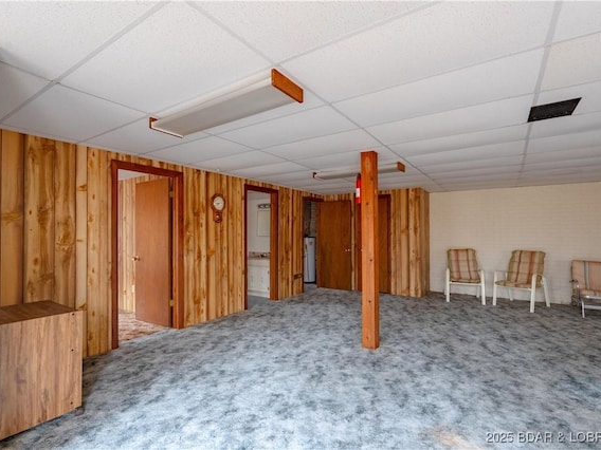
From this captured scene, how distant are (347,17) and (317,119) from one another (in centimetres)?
119

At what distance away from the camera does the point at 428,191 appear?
683 centimetres

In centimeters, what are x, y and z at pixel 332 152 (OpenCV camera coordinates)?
(37, -84, 356)

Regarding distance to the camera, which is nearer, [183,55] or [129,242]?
[183,55]

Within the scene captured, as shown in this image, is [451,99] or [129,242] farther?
[129,242]

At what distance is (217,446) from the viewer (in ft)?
6.24

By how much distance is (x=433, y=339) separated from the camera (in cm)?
381

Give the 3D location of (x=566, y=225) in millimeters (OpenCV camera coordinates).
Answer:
(4900, 10, 5729)

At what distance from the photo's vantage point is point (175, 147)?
334cm

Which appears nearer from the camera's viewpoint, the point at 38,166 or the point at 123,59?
the point at 123,59

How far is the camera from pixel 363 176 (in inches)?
140

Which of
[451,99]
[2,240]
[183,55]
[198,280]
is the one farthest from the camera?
[198,280]

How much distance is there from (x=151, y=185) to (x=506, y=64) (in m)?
4.38

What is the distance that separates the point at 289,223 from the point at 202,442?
4.71m

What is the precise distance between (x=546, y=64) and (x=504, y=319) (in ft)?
13.6

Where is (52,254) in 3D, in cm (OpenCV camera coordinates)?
(-249, 29, 307)

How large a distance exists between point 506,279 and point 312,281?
4.48m

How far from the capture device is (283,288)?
623 centimetres

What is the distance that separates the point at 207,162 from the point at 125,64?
2.37 m

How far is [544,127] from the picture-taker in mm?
2698

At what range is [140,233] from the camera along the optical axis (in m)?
4.70

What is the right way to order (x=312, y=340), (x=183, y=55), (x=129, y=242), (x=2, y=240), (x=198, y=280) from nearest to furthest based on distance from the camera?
(x=183, y=55), (x=2, y=240), (x=312, y=340), (x=198, y=280), (x=129, y=242)

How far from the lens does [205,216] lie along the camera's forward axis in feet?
15.1
